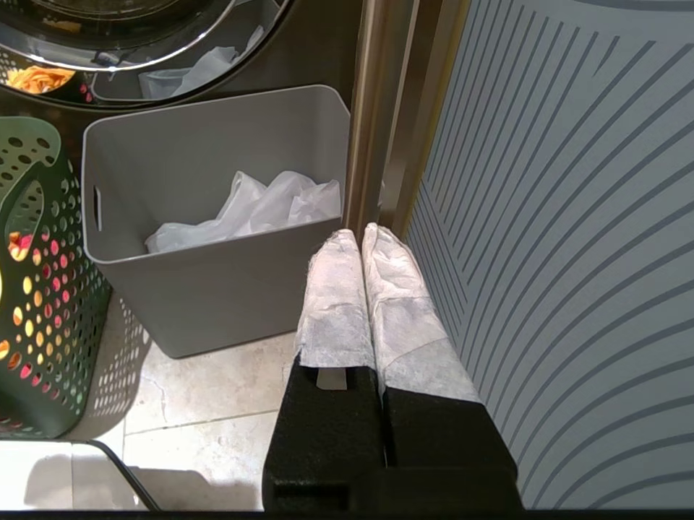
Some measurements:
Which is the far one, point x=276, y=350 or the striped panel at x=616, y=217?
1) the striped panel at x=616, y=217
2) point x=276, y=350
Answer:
2
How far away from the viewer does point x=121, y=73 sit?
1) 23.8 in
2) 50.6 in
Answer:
1
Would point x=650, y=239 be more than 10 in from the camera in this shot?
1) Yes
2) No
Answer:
2
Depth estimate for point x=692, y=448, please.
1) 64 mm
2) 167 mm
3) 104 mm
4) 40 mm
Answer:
2
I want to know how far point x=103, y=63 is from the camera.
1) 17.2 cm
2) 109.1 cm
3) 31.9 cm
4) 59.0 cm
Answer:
4
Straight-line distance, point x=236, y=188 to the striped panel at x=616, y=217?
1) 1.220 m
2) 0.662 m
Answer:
2
